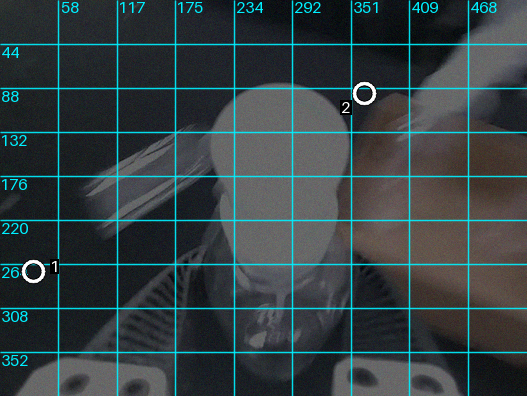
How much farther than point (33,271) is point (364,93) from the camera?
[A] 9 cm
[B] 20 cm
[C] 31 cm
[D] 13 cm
[D] 13 cm
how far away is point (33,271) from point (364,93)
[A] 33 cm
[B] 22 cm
[A] 33 cm
